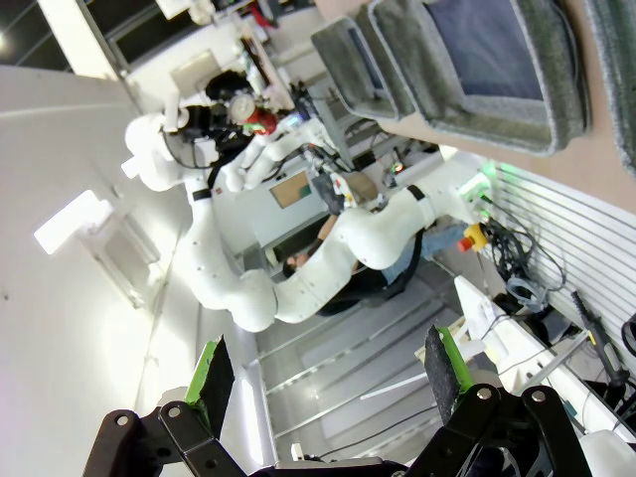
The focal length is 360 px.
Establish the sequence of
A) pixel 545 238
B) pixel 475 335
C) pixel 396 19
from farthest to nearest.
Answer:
1. pixel 475 335
2. pixel 545 238
3. pixel 396 19

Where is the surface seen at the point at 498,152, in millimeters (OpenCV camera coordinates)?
(294, -153, 528)

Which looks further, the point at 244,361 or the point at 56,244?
the point at 244,361

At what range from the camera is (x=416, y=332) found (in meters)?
3.84

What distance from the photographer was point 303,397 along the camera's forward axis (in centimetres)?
366.4

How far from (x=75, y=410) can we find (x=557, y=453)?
2067mm

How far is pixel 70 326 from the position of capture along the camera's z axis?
177.0cm

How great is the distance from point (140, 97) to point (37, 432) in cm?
528.4

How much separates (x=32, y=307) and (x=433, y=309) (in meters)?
3.82

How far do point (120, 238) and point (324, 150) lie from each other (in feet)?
6.31

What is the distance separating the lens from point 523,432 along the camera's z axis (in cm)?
8.3

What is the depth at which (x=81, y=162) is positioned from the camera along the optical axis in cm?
279.0

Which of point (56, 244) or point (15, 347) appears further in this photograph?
point (56, 244)

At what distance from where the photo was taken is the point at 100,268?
2.38 meters

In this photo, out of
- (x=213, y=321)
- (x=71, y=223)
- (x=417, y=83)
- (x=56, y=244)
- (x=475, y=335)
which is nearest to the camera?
(x=417, y=83)

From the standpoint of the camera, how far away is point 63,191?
2.31 m

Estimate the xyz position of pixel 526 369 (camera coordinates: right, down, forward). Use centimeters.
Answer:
(61.1, 35.8, 90.0)

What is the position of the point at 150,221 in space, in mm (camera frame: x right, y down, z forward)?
(-1832, -282, 3724)

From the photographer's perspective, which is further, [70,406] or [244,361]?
[244,361]

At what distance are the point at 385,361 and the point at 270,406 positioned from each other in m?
1.32

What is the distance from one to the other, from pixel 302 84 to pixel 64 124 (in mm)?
2326

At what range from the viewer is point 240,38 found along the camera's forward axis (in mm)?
1934

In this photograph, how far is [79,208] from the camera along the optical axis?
7.981 feet
